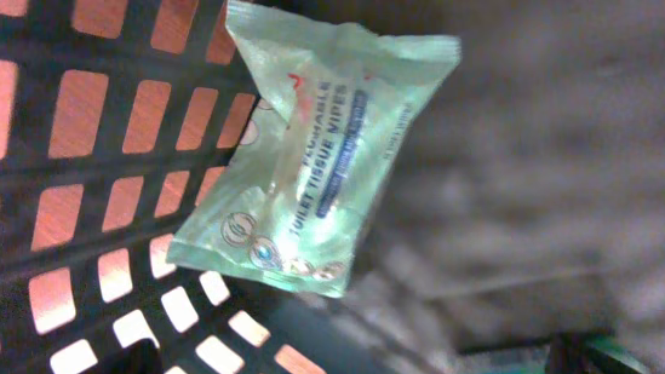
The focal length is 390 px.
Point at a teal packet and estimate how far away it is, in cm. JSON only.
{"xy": [349, 80], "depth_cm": 13.8}
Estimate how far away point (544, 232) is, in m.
0.19
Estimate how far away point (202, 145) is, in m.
0.16
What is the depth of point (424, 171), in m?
0.19
